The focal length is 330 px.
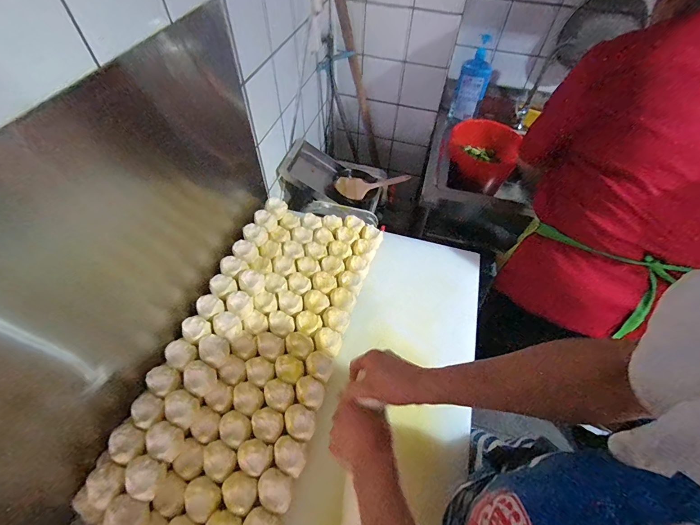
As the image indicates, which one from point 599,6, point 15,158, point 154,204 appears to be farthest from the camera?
point 599,6

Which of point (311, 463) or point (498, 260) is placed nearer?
point (311, 463)

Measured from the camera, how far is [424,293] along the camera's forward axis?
0.817 metres

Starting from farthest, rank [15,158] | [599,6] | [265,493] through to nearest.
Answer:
[599,6]
[15,158]
[265,493]

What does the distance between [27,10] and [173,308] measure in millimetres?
642

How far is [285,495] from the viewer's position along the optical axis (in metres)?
0.518

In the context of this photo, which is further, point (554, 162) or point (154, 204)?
point (154, 204)

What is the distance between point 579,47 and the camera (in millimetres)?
1139

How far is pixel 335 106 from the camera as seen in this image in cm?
124.0

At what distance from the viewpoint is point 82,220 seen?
75.0cm

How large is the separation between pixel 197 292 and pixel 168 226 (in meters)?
0.252

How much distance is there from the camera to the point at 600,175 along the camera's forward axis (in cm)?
63.8

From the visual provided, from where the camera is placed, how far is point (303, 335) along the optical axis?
68.1 cm

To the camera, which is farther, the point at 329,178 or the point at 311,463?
the point at 329,178

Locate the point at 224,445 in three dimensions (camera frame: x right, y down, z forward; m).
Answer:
(-0.213, 0.311, 0.556)

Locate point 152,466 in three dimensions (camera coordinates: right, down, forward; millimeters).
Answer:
(-308, 318, 509)

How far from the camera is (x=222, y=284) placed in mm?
711

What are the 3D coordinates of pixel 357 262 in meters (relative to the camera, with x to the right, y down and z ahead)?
(0.019, 0.001, 0.784)

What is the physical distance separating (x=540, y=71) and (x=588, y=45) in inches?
5.84

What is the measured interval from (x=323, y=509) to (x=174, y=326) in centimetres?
49.5

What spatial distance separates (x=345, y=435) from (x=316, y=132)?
112.5 cm

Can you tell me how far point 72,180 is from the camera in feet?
2.432

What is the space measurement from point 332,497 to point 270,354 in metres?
0.361
